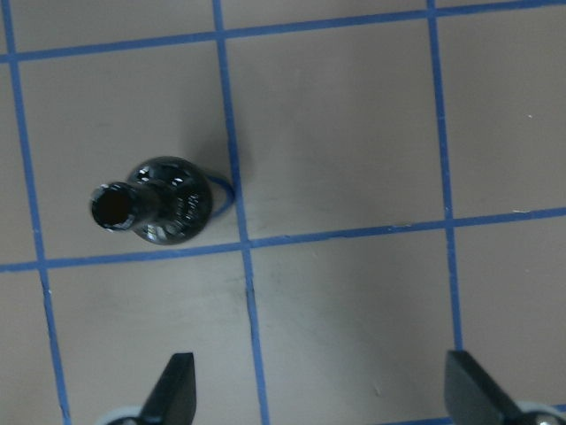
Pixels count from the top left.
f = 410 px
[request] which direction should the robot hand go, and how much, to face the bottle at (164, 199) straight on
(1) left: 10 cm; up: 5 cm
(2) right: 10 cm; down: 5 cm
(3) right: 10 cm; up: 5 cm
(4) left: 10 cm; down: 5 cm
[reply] (1)
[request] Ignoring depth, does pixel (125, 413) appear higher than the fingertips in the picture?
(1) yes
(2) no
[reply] (2)
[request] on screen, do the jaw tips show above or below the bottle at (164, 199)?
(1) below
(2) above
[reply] (1)
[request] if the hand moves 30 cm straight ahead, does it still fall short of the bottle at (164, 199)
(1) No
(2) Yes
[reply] (1)
